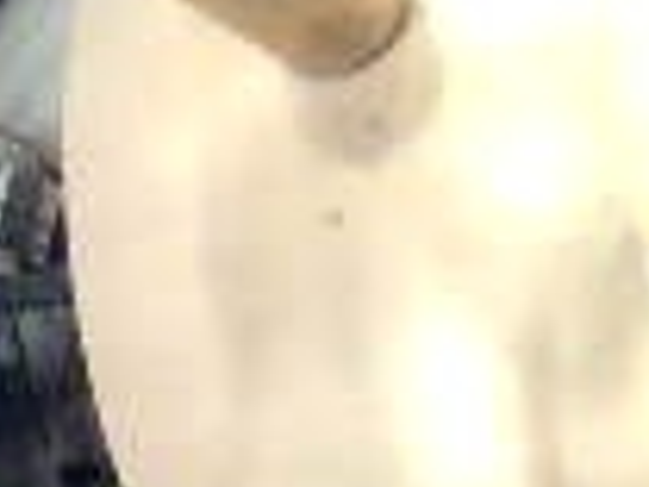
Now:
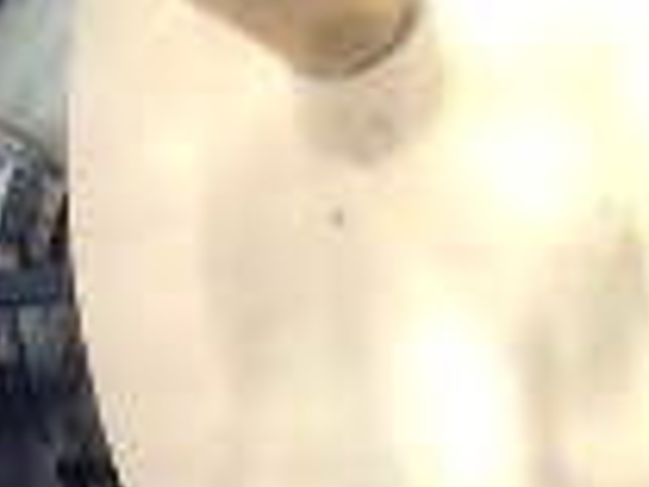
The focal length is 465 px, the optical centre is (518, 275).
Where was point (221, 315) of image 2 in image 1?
[220, 316]
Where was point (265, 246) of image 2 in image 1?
[263, 247]
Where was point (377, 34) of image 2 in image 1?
[373, 34]
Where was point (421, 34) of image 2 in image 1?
[415, 35]
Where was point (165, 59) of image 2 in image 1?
[162, 60]
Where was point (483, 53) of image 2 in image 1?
[481, 52]
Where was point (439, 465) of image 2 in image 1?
[439, 465]
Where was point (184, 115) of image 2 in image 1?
[181, 116]
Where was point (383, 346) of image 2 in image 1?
[382, 347]
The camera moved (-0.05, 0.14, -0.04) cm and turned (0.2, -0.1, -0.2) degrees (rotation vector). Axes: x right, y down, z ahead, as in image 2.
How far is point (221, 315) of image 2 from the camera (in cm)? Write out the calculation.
Same point in image 1: (220, 316)
Lens distortion: too large to triangulate
Estimated depth ≈ 30.3 cm
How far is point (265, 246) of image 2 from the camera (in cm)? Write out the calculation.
Same point in image 1: (263, 247)
Lens distortion: too large to triangulate
Estimated depth ≈ 29.7 cm
